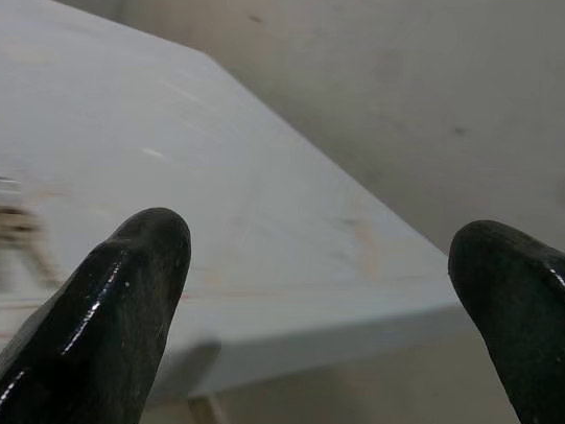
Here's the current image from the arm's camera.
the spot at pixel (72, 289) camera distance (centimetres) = 6.6
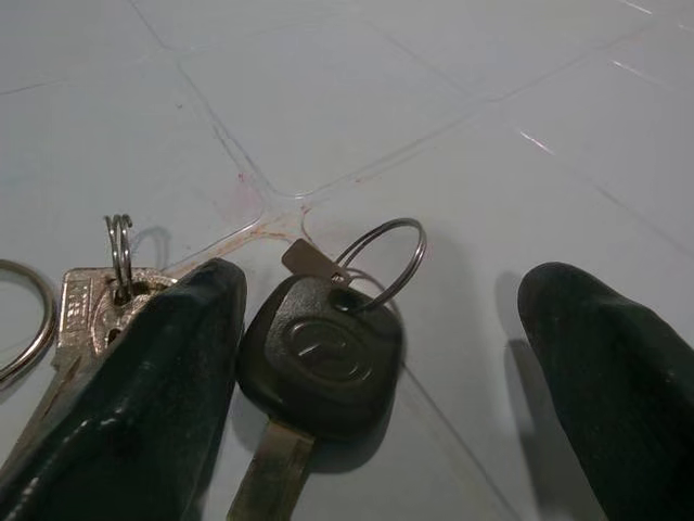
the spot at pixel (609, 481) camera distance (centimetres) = 7.4
